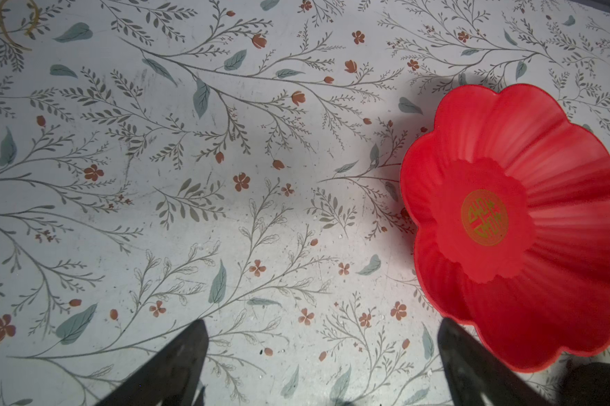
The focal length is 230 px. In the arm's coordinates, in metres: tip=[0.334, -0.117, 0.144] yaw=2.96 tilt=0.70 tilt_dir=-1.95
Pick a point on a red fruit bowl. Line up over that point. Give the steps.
Red fruit bowl: pixel (527, 249)
Spot straight below the gripper: (296, 287)
Error right in the image ≈ 0.264 m
Error up in the image ≈ 0.032 m
Image right, in the arm's axes = (cos(yaw), sin(yaw)) = (cos(2.96), sin(2.96)) = (-0.984, 0.181)
Image up, in the arm's axes = (-sin(yaw), cos(yaw)) = (-0.181, -0.984)
Move = error right × image right + error up × image up = 0.264 × (-0.984, 0.181) + 0.032 × (-0.181, -0.984) = (-0.266, 0.016) m
Goal = tip + move = (0.334, -0.117) + (-0.266, 0.016) = (0.068, -0.101) m
Distance to move = √((-0.266)² + 0.016²) = 0.266 m
Lined up before moving (within 0.02 m)? 0.266 ≥ 0.02, so no
